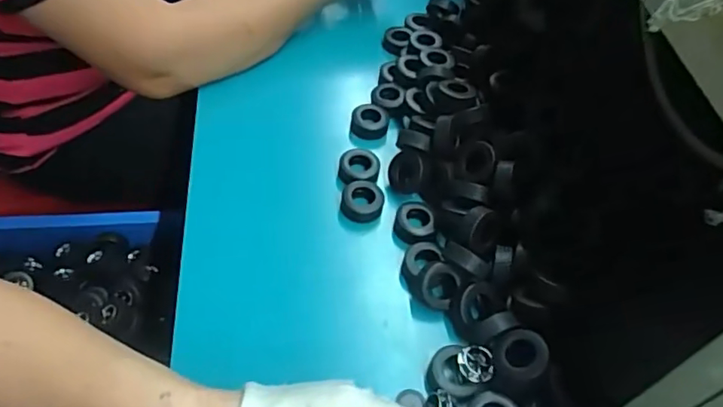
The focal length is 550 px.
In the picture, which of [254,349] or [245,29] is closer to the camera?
[254,349]

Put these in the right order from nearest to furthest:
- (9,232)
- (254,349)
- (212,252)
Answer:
1. (254,349)
2. (212,252)
3. (9,232)

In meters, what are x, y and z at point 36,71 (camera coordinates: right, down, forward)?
(-0.368, -0.150, 0.621)

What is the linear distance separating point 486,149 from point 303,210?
0.167 meters

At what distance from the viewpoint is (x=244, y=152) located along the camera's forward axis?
51.8 centimetres

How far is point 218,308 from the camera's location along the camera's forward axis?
1.375ft

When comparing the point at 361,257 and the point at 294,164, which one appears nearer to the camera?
the point at 361,257

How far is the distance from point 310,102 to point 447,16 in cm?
18.7

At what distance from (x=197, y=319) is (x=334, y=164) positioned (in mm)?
189

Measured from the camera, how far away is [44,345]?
0.312 m

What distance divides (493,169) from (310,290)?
17.6cm

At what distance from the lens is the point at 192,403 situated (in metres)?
0.294

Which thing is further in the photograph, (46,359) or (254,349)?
(254,349)

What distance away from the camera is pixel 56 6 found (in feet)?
1.488

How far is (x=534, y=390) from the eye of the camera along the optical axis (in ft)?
1.242

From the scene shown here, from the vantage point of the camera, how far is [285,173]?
0.512 meters

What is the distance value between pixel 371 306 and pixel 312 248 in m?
0.077

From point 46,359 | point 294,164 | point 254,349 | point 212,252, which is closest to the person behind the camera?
point 46,359

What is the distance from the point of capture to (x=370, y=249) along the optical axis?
469 millimetres

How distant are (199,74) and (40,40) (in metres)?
0.207

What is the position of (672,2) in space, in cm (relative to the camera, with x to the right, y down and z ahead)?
(15.7, -10.1, 27.6)

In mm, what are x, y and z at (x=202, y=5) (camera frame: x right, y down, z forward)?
(-151, -188, 521)

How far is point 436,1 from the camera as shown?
61.4cm
